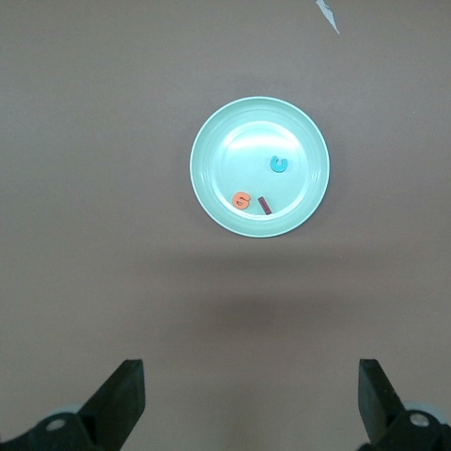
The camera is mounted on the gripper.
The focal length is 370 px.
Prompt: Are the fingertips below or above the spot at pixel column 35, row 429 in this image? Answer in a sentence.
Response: In the image, the fingertips are above the spot at pixel column 35, row 429.

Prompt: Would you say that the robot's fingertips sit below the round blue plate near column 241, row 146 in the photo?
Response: Yes.

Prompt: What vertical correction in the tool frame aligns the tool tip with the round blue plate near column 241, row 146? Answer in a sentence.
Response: It's 0.151 m up.

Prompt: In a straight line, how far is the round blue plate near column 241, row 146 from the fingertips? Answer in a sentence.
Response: Distance is 0.410 m.

